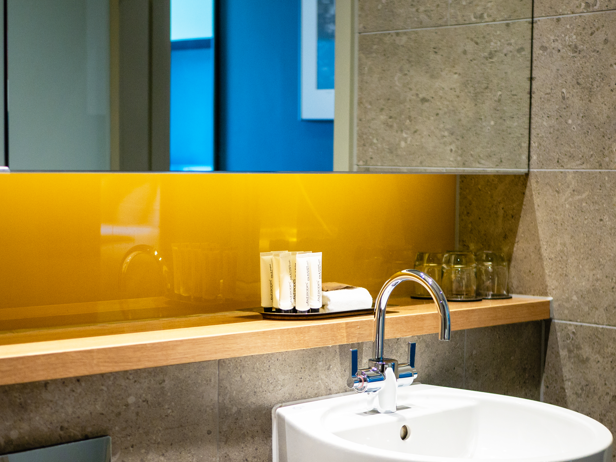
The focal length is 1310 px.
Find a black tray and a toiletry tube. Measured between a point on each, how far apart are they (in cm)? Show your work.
Black tray: at (312, 314), depth ~ 231.8 cm
Toiletry tube: at (315, 282), depth ~ 232.4 cm
Offset in the image plane ~ 5.8 cm
Depth offset = 232.4 - 231.8 = 0.6 cm
Total distance = sqrt(offset in the image plane**2 + depth offset**2) = sqrt(5.8**2 + 0.6**2) = 5.8 cm
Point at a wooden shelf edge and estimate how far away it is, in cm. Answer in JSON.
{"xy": [192, 346], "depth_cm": 208.1}
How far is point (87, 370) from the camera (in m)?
1.97
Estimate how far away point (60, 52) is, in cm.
196.6
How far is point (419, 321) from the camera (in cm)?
241.9
